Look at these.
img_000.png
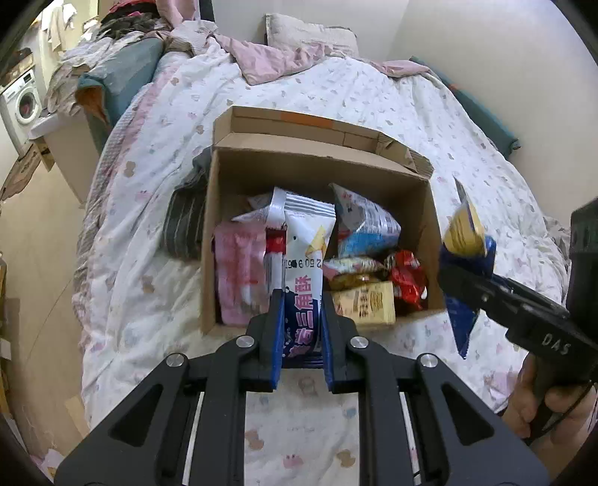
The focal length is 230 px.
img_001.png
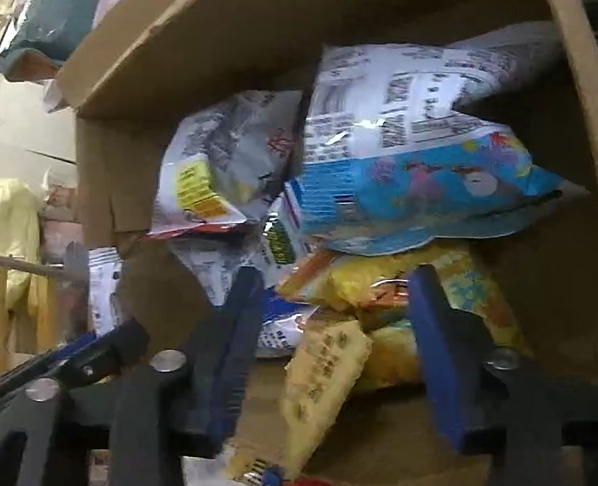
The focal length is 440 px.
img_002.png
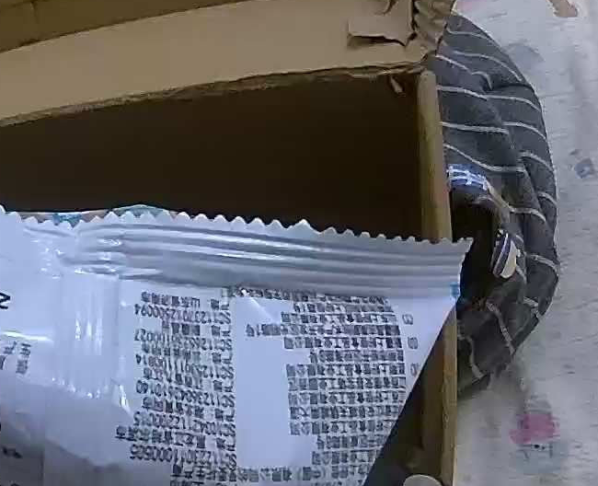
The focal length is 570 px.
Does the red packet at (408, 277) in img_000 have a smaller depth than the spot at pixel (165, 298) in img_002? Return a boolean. False
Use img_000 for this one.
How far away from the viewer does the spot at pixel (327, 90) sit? 59.9cm.
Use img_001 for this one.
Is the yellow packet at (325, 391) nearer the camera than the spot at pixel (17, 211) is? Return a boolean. True
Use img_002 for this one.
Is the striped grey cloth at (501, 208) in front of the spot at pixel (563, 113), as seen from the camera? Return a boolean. True
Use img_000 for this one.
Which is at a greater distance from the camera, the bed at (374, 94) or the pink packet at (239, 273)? The bed.
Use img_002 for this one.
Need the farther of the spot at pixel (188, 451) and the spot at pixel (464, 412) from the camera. The spot at pixel (464, 412).
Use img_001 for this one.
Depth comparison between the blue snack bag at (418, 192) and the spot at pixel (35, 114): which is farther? The spot at pixel (35, 114).
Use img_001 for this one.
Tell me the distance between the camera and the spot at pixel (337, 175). 15.0cm.
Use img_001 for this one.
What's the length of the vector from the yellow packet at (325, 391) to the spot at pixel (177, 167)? 13.6cm.
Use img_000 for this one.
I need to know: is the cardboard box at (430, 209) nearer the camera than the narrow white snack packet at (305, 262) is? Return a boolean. False
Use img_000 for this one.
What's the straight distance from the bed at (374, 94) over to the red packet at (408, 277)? 70.9cm.
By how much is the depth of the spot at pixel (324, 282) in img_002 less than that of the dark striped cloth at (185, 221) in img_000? 18.6cm.
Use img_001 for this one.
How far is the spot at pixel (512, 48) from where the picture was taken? 12.0cm.
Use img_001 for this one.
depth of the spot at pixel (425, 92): 11.9cm.
